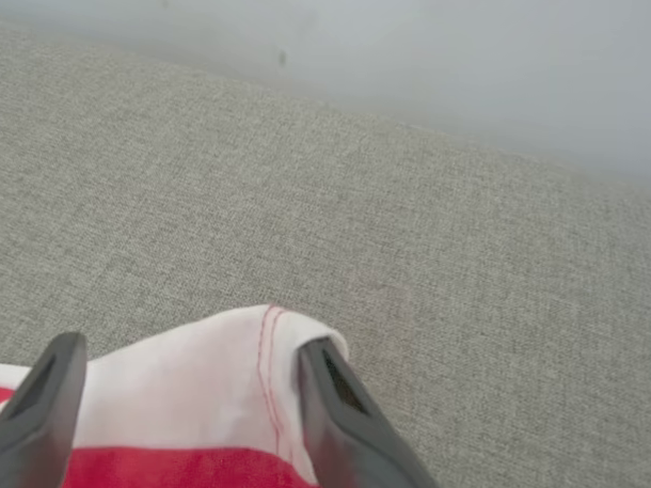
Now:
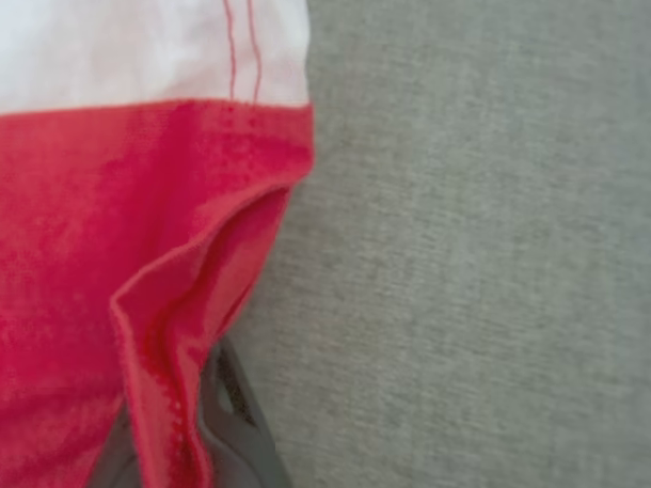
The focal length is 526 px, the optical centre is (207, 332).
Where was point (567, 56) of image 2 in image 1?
[629, 461]
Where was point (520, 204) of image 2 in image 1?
out of view
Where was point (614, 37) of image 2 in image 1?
out of view
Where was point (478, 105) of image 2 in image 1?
out of view
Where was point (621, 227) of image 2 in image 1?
out of view
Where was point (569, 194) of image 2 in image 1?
out of view
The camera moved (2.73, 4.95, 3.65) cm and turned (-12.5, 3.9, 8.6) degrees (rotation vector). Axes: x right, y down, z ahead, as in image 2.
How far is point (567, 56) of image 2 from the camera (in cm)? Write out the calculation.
Match in image 1: (629, 461)
Lens distortion: too large to triangulate
Depth by eye ≈ 11.8 cm
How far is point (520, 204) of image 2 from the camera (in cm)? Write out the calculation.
Match in image 1: out of view, so can't triangulate
Depth by eye ≈ 10.7 cm
